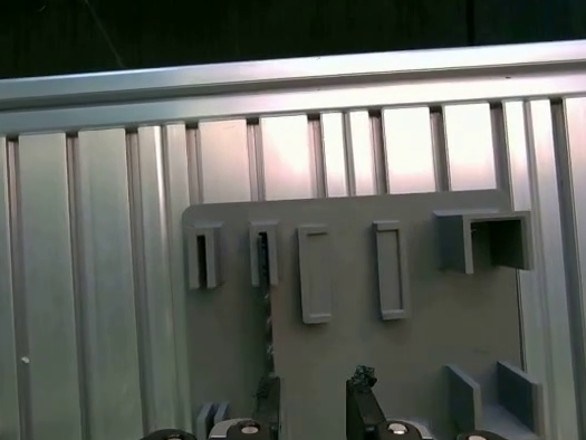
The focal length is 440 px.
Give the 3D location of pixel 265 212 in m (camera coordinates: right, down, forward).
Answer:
(-0.018, -0.005, 0.277)

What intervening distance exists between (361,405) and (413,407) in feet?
0.541

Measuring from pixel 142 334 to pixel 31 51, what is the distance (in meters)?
1.084

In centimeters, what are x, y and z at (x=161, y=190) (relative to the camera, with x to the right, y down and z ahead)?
(-8.5, -1.9, 28.4)

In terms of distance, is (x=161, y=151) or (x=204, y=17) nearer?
(x=161, y=151)

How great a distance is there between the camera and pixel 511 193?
0.287 metres

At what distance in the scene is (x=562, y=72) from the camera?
288mm

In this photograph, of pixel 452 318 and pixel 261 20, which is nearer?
pixel 452 318

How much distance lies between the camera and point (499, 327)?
11.03 inches

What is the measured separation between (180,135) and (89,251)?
0.095m

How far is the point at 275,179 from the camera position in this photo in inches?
11.17

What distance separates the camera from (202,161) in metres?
0.283

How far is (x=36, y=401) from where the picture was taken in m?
0.281

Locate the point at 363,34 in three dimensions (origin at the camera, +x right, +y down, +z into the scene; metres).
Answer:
(0.175, -0.463, 1.091)

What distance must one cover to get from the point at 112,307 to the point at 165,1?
40.16 inches

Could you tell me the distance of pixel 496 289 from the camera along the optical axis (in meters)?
0.281

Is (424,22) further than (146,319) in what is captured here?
Yes

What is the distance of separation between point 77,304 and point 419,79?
0.265 meters

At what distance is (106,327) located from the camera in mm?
282

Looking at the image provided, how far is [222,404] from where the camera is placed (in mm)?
274

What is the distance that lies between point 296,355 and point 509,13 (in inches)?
45.72
